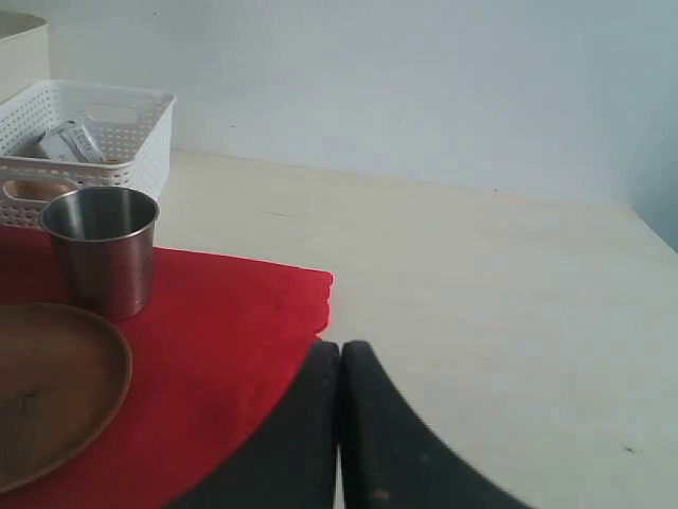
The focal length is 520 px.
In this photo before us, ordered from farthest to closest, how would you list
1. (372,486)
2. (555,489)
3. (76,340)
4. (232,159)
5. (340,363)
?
(232,159) → (76,340) → (555,489) → (340,363) → (372,486)

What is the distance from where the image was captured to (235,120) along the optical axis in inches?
26.46

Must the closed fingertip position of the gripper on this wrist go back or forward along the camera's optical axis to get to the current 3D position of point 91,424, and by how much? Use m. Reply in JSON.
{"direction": "forward", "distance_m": 0.187}

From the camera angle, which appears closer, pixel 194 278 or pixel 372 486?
pixel 372 486

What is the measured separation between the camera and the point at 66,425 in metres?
0.305

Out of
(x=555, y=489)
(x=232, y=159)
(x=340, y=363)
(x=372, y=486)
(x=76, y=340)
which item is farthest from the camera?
(x=232, y=159)

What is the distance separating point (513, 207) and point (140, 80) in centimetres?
49.6

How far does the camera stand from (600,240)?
0.626 metres

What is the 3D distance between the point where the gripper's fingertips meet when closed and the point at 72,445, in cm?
24.2

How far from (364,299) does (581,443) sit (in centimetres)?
19.7

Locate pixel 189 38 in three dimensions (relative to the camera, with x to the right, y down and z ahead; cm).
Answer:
(-17.5, -22.9, 62.1)

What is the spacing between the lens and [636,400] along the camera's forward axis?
1.320ft

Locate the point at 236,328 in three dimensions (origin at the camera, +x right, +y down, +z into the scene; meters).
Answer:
(-0.076, 0.072, 0.397)

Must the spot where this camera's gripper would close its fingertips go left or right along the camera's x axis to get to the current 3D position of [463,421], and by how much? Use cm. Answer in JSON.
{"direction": "right", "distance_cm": 8.6}

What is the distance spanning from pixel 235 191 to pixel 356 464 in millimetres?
558

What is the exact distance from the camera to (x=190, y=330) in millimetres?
390

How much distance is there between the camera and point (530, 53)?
0.605 meters

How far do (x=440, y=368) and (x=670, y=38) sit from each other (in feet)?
1.545

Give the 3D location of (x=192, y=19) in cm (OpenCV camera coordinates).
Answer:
(-16.7, -24.6, 60.8)

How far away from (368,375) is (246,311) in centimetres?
32.8

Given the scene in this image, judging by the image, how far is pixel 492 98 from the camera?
0.636m

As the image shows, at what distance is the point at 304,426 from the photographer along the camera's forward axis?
81 millimetres

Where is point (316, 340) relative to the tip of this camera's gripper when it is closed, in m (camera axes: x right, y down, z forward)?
(-0.018, 0.049, 0.281)

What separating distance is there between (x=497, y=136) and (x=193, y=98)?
1.266ft

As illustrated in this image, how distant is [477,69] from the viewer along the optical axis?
2.027 ft

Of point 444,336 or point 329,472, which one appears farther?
point 444,336

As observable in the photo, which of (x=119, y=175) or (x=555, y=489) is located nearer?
(x=555, y=489)
